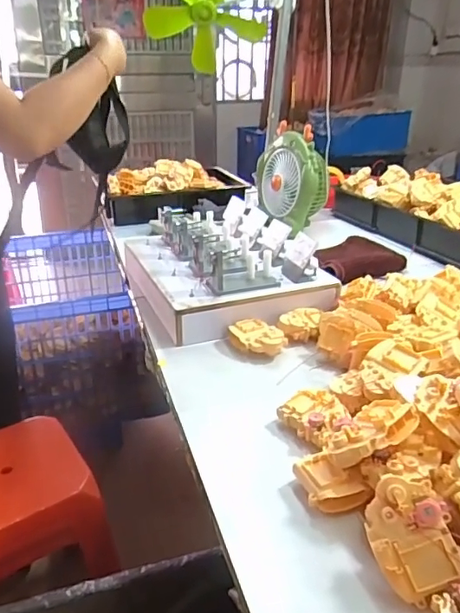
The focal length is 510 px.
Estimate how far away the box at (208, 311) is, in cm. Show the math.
Edges: (119, 245), (340, 291)
True size ≈ 45.5 cm
Size in pixels = √((340 − 119)² + (291 − 245)²) = 226 px
Depth = focal length × true size ÷ size in pixels = 510 × 45.5 ÷ 226 = 102.7 cm
